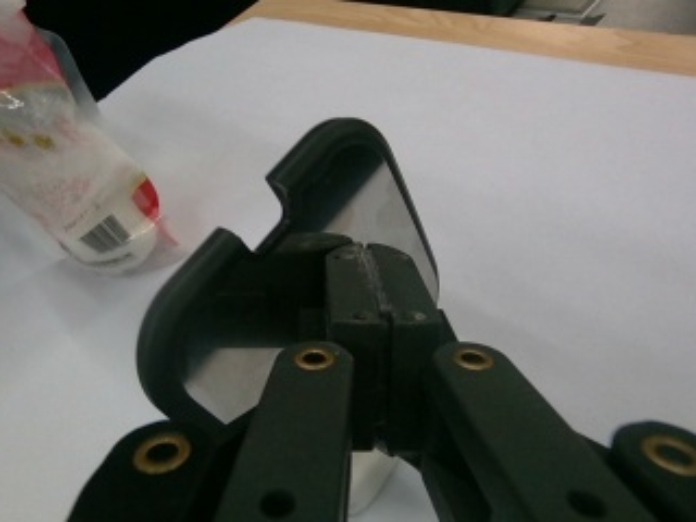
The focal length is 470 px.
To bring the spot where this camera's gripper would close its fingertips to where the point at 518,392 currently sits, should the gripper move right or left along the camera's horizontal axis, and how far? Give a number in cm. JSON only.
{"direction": "right", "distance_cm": 1.9}

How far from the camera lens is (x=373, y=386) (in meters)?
0.081

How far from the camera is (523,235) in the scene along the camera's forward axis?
0.863ft

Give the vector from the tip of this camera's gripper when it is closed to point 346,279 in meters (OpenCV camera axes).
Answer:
(-0.004, -0.003, -0.015)

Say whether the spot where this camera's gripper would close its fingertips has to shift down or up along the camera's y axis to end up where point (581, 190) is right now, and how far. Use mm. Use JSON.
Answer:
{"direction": "up", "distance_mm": 46}

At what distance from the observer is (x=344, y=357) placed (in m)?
0.072

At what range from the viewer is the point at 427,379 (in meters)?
0.074

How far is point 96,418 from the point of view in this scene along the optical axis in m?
0.263

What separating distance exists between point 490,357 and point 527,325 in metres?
0.171

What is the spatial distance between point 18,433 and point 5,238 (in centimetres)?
20.3

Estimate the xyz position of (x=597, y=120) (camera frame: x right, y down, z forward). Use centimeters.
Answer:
(15.6, -8.8, 30.2)

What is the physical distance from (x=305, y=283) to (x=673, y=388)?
0.168m

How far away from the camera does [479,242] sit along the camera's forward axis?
26.8cm

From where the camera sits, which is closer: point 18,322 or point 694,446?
point 694,446

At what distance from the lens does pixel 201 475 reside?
5.2 cm

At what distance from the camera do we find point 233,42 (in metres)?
0.526

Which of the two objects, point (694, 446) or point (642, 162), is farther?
point (642, 162)

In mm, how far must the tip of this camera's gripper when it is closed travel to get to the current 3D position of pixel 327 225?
38

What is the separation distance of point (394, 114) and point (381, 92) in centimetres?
3.5

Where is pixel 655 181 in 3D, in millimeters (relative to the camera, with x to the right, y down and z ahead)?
(167, -43, 263)

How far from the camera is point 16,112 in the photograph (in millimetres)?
243

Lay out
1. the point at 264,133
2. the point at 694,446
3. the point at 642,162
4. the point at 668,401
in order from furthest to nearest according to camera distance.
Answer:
the point at 264,133, the point at 642,162, the point at 668,401, the point at 694,446

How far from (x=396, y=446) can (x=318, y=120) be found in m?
0.338

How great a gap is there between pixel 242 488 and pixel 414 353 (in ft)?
0.128

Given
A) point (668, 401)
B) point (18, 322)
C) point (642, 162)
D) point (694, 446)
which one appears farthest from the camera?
point (18, 322)

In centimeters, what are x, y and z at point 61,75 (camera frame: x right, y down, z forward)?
(-15.5, -10.1, 24.8)

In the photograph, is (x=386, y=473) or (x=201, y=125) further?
(x=201, y=125)
